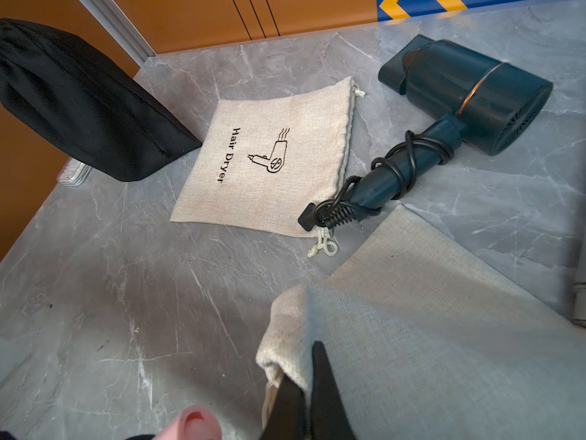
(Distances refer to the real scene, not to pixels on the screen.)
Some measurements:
spatial distance point (197, 401) to point (193, 258) ... 146 millimeters
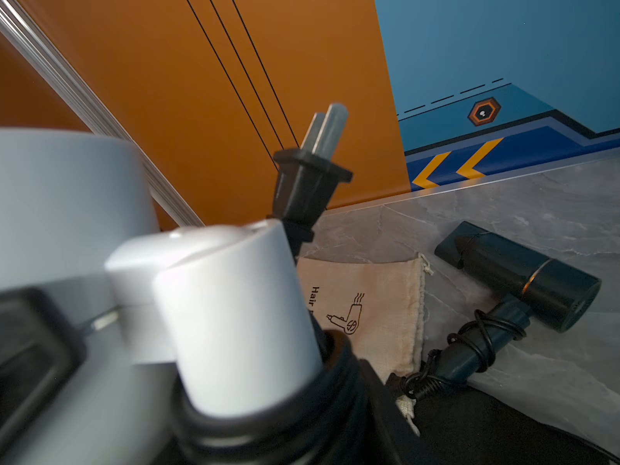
spatial distance point (545, 101) to point (95, 42) ... 819 millimeters
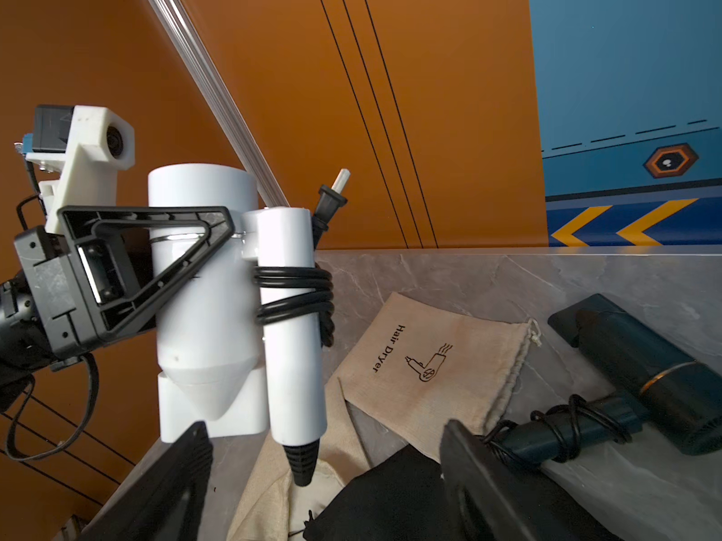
spatial distance point (579, 279) to point (376, 349) ... 321 millimeters
